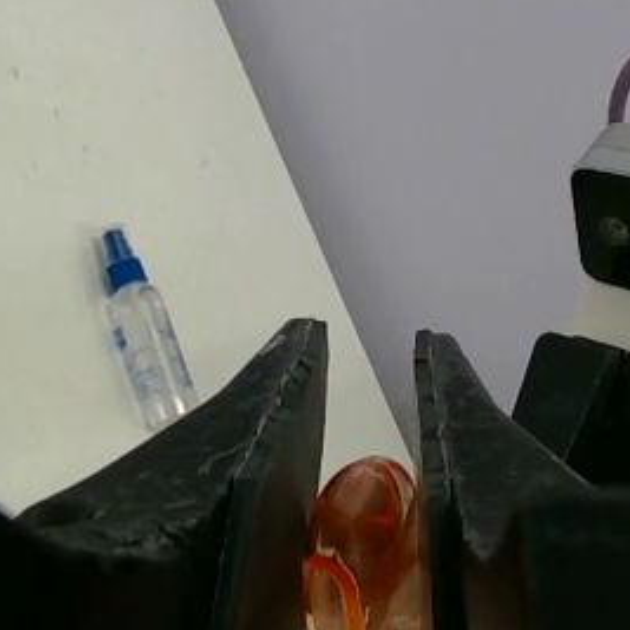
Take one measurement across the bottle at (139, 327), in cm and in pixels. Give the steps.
True size: about 3.6 cm
Edge pixels: (114, 337), (169, 316)
Size in pixels = sqrt((169 - 114)^2 + (337 - 316)^2) = 59 px
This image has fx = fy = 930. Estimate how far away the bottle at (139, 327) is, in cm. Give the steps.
Distance = focal length * true size / size in pixels = 930 * 3.6 / 59 = 56.7 cm
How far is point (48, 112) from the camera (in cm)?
60.9
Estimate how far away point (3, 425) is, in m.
0.480
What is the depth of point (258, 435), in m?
0.097
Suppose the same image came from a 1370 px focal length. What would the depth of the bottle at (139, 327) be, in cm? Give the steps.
Distance = focal length * true size / size in pixels = 1370 * 3.6 / 59 = 83.6 cm
